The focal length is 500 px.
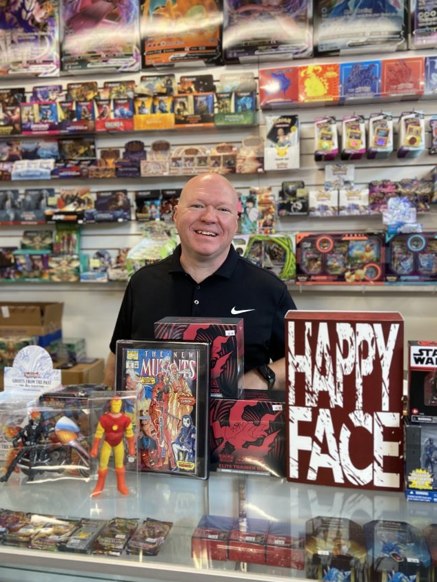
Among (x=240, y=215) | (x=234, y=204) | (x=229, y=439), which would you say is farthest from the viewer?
(x=240, y=215)

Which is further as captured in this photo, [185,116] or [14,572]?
[185,116]

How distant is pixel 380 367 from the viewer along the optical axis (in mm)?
1083

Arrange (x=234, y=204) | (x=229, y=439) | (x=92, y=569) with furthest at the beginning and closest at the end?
(x=234, y=204)
(x=229, y=439)
(x=92, y=569)

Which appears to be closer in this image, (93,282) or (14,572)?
(14,572)

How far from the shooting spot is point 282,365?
182 cm

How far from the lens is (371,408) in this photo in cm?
109

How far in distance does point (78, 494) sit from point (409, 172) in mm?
3011

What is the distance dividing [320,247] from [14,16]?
9.52ft

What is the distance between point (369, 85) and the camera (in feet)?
10.7

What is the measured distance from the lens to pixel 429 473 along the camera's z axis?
105cm

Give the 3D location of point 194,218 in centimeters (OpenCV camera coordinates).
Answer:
(-9, -28, 195)

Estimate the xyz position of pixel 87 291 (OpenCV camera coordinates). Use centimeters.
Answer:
(-102, 0, 388)

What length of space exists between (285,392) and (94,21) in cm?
349

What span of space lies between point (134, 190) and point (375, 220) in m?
1.75

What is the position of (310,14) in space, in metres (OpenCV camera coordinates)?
(0.62, -1.85, 3.38)

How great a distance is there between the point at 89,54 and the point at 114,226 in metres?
1.26

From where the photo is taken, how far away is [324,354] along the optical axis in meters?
1.10

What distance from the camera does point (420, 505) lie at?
1.07m

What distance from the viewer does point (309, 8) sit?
3.38 metres

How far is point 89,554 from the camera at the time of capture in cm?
100

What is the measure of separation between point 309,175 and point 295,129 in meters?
0.34

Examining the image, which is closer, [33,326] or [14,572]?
[14,572]
